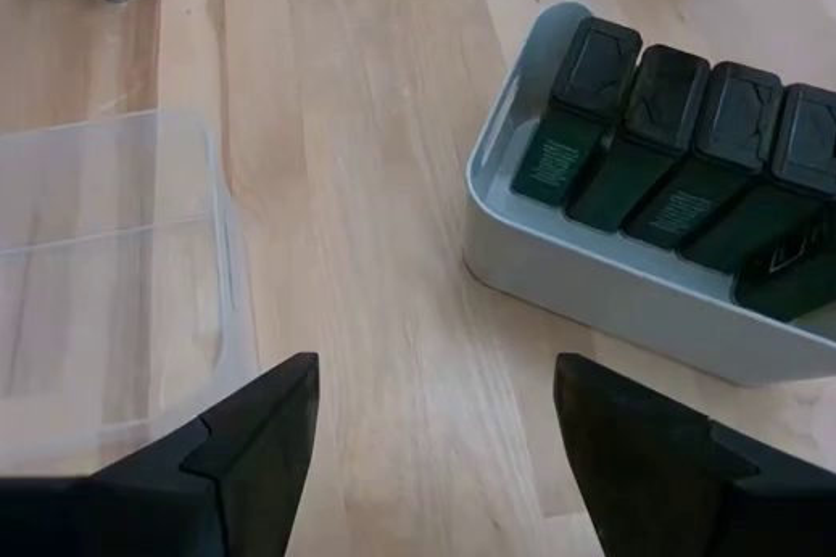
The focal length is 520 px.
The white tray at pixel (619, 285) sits 146 millimetres from the gripper's fingertips.
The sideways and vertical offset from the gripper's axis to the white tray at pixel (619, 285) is 88 millimetres right and 24 millimetres down.
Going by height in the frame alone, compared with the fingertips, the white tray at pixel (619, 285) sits higher.
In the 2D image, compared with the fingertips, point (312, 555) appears lower.
